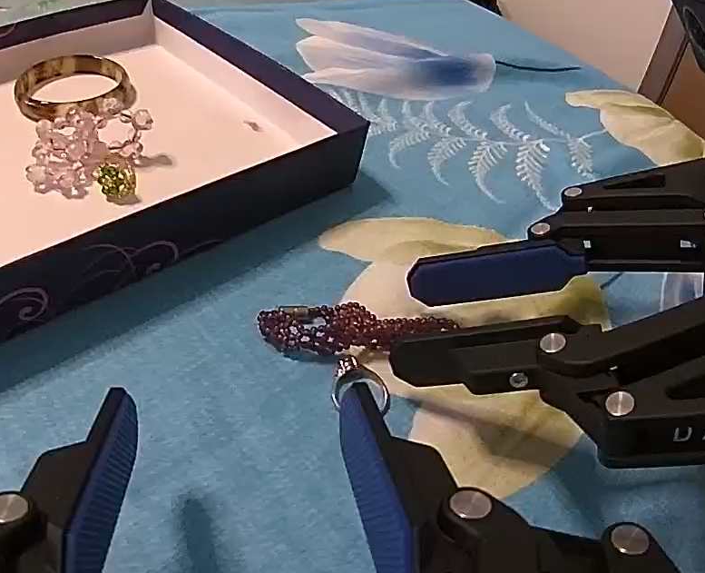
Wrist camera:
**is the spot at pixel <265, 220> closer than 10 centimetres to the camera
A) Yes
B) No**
B

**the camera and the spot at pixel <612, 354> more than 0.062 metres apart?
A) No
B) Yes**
B

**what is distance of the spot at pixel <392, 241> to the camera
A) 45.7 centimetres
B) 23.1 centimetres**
B

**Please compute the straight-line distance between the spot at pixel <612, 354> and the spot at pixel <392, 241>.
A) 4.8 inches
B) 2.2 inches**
A

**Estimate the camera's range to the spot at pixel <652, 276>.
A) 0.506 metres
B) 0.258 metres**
B

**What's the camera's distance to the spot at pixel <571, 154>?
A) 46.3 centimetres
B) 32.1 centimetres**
B

